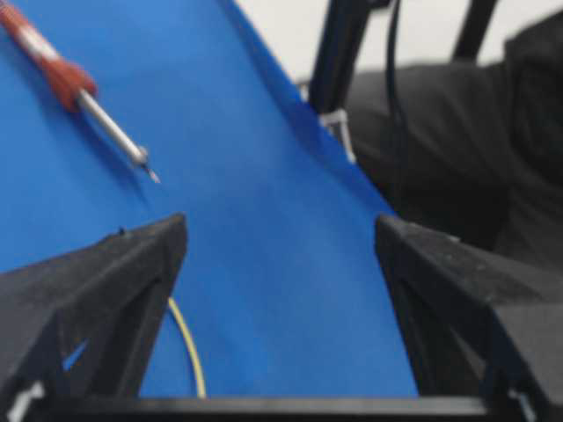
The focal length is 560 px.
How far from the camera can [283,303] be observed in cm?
31.2

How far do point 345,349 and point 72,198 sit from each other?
179mm

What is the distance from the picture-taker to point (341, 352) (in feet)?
0.988

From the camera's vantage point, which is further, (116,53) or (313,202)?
(116,53)

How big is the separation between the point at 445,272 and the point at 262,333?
205 mm

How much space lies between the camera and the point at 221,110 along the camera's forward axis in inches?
15.51

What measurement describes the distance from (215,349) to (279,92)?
20.5cm

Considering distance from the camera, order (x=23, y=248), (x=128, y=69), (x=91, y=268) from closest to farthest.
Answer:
(x=91, y=268), (x=23, y=248), (x=128, y=69)

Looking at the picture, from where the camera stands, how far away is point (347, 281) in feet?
1.078

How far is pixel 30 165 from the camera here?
337 millimetres

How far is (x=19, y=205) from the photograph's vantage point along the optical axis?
32.1 centimetres

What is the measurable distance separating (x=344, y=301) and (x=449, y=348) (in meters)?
0.196

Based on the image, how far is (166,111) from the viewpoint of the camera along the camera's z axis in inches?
15.07

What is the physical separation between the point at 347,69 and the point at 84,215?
207 millimetres

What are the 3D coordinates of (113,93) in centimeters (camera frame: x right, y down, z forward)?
(-10.8, -7.8, 38.3)

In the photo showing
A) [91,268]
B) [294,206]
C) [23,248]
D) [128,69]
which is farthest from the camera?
[128,69]

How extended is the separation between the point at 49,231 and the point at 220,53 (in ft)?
0.643

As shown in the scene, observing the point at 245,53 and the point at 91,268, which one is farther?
the point at 245,53

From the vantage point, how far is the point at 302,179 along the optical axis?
0.369 m

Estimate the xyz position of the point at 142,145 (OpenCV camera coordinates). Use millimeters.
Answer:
(-83, -40, 360)

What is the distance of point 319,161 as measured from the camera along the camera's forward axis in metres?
0.381

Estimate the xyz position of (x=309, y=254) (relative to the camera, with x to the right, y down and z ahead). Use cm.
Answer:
(2.2, 2.8, 33.5)

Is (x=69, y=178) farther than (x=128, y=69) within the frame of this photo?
No
